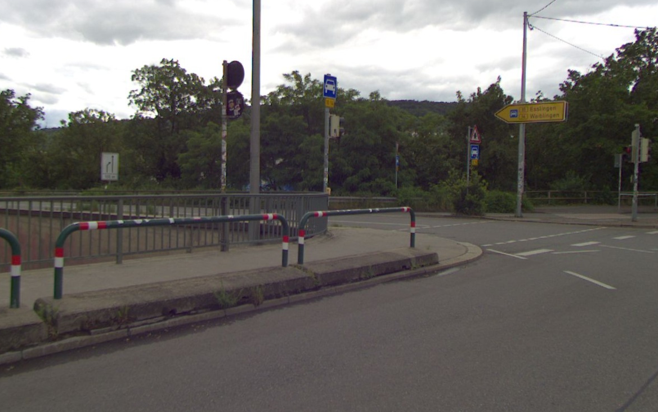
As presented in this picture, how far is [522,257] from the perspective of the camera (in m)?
11.1

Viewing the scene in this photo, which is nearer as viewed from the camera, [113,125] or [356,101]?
[356,101]

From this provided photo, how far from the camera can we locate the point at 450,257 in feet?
34.2

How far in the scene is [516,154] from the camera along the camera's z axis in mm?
35323

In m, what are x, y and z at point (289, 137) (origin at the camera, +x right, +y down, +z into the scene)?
(-2.75, -4.43, 37.50)

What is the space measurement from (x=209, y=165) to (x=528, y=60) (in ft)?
72.7

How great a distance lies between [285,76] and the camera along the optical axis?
39251 millimetres

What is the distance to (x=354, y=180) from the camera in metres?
33.1

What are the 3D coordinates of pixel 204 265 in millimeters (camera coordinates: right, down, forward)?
(-1895, 857, 8343)

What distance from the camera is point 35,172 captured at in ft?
175

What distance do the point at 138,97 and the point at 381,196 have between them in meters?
24.6

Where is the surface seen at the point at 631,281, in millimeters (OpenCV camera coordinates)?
(4384, 1049, 8654)

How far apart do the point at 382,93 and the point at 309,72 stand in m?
7.67

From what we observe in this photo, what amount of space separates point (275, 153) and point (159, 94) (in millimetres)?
15487

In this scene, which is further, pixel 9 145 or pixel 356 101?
pixel 9 145

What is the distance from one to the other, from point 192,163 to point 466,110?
19.9m

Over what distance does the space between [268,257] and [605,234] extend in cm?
1149

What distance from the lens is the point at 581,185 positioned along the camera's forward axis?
36714 mm

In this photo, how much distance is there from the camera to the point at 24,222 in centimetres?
2880

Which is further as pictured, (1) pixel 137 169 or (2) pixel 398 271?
(1) pixel 137 169

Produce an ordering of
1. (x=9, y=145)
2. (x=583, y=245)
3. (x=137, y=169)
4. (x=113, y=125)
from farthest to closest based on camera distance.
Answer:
(x=9, y=145) > (x=113, y=125) > (x=137, y=169) > (x=583, y=245)

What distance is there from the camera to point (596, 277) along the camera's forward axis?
8.98m

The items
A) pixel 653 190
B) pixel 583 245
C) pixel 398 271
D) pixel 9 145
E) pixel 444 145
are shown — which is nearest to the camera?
pixel 398 271
